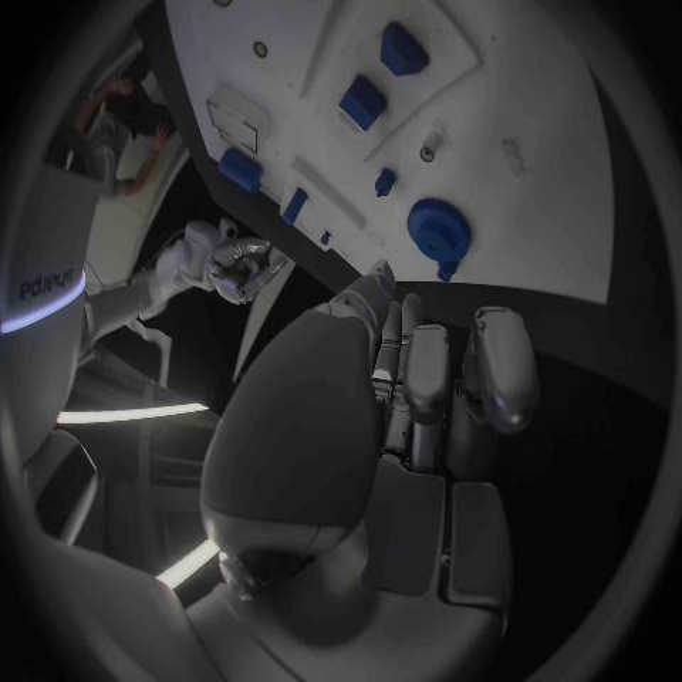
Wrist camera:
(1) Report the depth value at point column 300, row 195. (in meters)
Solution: 0.204
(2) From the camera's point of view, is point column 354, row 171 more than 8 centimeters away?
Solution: Yes
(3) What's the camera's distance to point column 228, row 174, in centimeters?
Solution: 20.1
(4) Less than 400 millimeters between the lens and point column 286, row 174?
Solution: Yes
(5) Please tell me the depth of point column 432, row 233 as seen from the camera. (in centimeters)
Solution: 14.7
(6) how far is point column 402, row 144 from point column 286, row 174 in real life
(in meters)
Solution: 0.174
